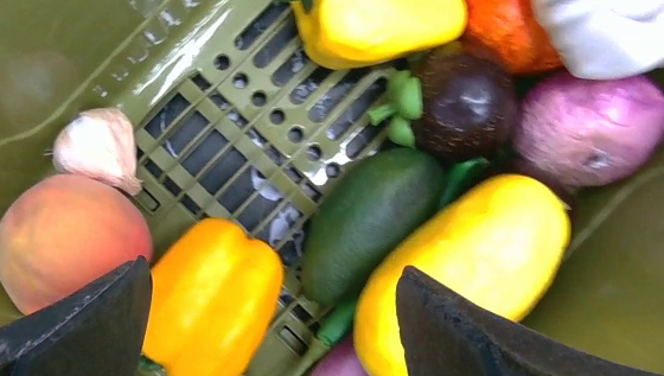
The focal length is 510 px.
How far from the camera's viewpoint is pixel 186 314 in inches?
9.50

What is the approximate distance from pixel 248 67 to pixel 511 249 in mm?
185

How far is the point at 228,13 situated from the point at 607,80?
0.688ft

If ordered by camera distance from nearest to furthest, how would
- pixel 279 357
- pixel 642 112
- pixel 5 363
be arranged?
pixel 5 363, pixel 642 112, pixel 279 357

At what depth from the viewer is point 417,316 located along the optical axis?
0.406 ft

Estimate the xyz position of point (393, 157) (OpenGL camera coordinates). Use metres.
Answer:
(0.031, 0.016, -0.276)

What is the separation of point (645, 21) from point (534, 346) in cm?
22.2

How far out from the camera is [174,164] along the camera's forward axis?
0.999ft

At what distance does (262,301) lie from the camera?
252 millimetres

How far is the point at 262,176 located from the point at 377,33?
108mm

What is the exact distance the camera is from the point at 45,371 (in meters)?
0.078

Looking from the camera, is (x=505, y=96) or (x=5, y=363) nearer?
(x=5, y=363)

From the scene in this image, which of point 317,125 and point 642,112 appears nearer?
point 642,112

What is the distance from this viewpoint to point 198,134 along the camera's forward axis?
30.4cm

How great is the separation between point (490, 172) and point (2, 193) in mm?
264

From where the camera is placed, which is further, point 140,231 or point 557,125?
point 557,125

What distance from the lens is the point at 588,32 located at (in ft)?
0.826

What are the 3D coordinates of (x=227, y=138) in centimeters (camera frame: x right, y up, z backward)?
(-6.5, 3.0, -31.1)

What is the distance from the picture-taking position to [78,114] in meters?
0.261

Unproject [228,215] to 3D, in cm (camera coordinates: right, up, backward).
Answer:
(-6.4, -1.7, -31.0)

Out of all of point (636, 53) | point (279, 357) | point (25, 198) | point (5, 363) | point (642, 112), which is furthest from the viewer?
point (279, 357)

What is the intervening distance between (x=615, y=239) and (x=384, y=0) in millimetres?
168

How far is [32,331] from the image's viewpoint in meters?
0.085
